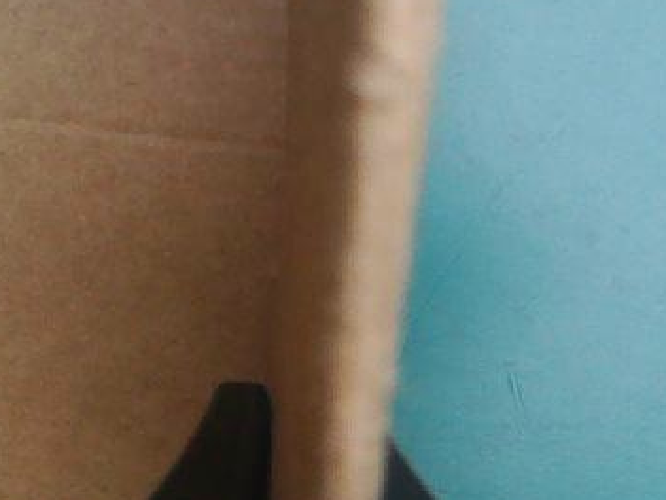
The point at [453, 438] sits 21.7 centimetres from the camera.
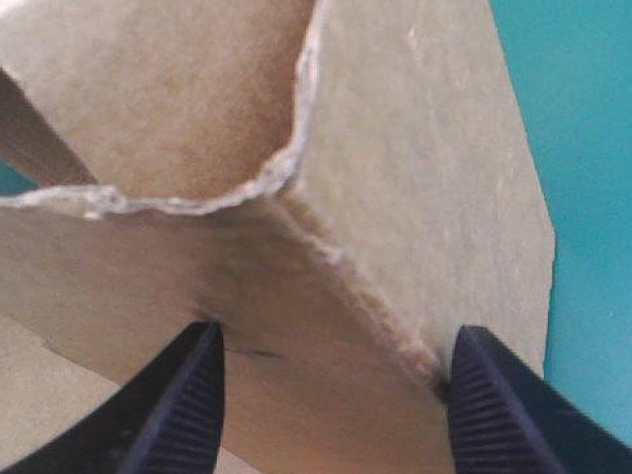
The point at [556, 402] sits 9.2 centimetres from the camera.
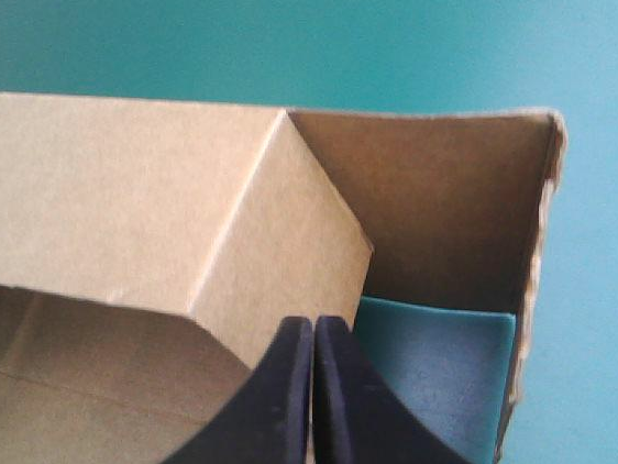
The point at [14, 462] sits 38.2 centimetres from the camera.
